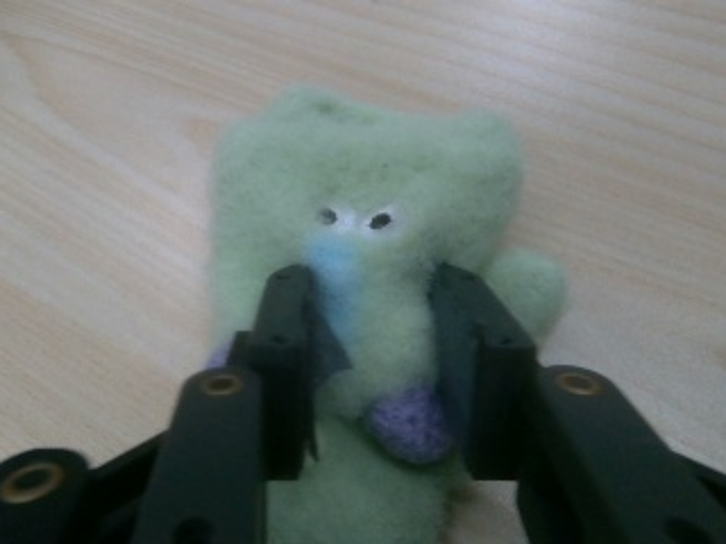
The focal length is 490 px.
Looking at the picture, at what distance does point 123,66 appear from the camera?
15.2cm

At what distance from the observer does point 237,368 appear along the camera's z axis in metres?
0.069

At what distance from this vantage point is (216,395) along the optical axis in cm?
6.3

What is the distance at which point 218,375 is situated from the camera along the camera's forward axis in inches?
2.62

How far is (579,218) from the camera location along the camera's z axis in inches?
4.86

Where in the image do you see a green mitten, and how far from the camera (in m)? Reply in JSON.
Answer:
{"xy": [370, 191], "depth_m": 0.095}

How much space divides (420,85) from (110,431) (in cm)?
12.2

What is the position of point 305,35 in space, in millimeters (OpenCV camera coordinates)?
(-18, -73, 151)

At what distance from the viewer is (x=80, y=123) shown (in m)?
0.145

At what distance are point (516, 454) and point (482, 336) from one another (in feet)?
0.059

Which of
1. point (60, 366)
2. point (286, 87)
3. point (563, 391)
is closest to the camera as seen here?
point (563, 391)

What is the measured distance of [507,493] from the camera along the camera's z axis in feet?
0.295

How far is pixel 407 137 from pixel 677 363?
7.5 cm

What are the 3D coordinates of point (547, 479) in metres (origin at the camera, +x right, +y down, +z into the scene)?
(0.023, 0.026, 0.064)

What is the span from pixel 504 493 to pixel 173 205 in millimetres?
106

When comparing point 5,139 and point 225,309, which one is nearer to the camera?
point 225,309

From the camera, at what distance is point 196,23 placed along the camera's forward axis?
0.513 feet

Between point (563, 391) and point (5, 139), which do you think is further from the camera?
point (5, 139)
